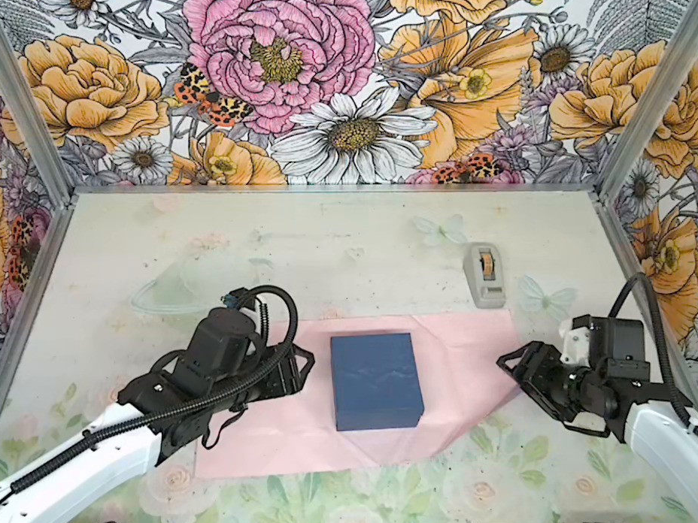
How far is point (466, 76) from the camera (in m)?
1.083
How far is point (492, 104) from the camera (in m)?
1.126
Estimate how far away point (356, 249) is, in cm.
114.9
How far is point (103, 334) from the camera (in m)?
1.020
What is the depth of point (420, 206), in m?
1.236
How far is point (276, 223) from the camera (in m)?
1.195
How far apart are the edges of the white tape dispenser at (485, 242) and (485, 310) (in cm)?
13.2
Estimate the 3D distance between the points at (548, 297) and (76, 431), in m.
0.855
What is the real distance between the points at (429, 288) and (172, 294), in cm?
48.2
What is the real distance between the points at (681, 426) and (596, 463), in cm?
34.4
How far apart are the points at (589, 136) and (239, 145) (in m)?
0.734
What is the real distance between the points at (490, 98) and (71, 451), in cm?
95.2
